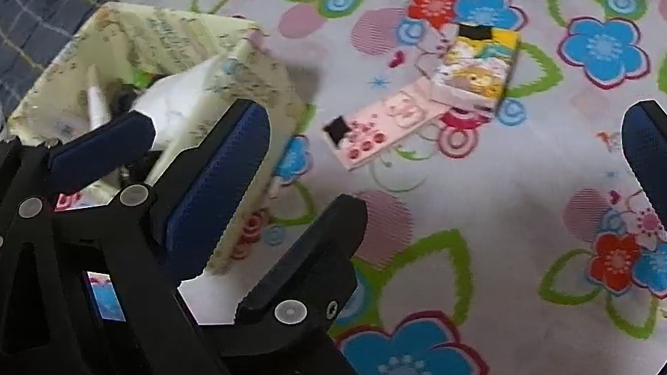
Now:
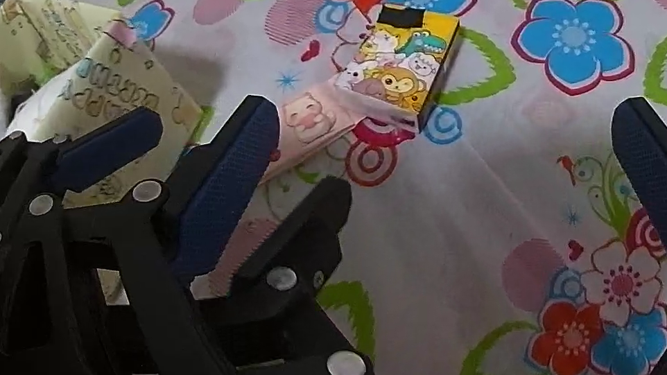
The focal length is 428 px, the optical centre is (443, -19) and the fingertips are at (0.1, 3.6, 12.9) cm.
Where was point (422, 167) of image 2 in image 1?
[498, 143]
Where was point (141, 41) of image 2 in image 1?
[266, 47]
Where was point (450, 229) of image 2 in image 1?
[522, 186]
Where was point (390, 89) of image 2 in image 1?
[475, 83]
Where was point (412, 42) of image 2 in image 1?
[486, 50]
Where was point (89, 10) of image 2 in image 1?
[214, 20]
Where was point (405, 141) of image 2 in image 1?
[483, 124]
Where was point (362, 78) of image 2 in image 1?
[452, 76]
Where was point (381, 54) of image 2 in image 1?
[463, 59]
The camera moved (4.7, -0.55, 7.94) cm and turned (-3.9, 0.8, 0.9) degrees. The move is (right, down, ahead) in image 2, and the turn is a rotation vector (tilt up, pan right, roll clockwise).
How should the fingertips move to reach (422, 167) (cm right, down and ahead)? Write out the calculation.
Same point in image 1: (498, 143)
Lens distortion: too large to triangulate
Depth by eye ≈ 21.0 cm
Right of the camera ≈ -1.1 cm
Down from the camera ≈ 9.8 cm
Offset = (right, down, depth) − fingertips = (-1.1, 9.8, 21.0) − (0.1, 3.6, 12.9) = (-1.2, 6.2, 8.1) cm
Between the fingers? no
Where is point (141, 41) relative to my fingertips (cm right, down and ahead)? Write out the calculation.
Same point in image 1: (266, 47)
Lens distortion: too large to triangulate
Depth by eye ≈ 19.2 cm
Right of the camera ≈ -16.8 cm
Down from the camera ≈ 3.3 cm
Offset = (right, down, depth) − fingertips = (-16.8, 3.3, 19.2) − (0.1, 3.6, 12.9) = (-16.9, -0.3, 6.3) cm
Between the fingers? no
